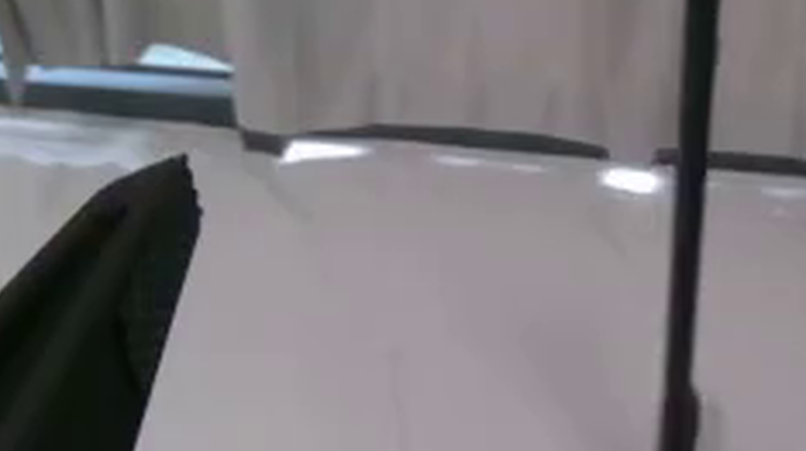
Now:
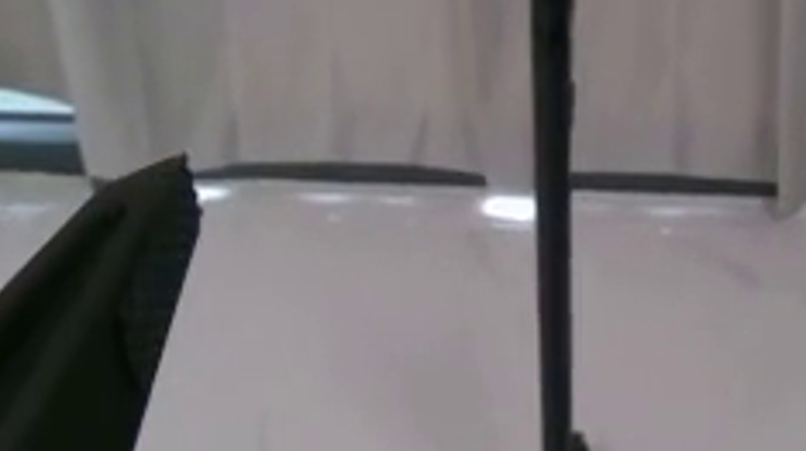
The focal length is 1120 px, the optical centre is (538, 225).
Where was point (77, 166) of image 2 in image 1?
[229, 120]
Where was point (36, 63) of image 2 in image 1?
[199, 22]
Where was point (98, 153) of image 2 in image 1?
[250, 108]
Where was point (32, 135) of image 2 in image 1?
[189, 89]
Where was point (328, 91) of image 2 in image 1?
[465, 61]
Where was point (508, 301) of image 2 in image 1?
[625, 265]
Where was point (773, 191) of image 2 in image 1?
out of view
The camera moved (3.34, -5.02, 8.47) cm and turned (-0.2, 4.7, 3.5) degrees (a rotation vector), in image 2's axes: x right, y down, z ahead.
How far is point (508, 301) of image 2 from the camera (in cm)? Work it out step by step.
Same point in image 1: (625, 265)
Lens distortion: small
Without the rotation = (625, 265) rotated by (0.2, -4.7, -3.5) degrees = (535, 258)
Parallax in y = 258 − 301 = -43 px
Pixels from centre = 258 − 225 = 33 px
Depth = (focal length × move down − pixels from centre × move ahead) ÷ parallax = (1120 × (-5.02) − 33 × 8.47) ÷ (-43) = (-5622.4 − 279.51) ÷ (-43) = -5901.91 ÷ (-43) = 137.3 cm
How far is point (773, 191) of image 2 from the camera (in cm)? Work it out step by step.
Same point in image 1: out of view, so can't triangulate
Estimated depth ≈ 158.7 cm
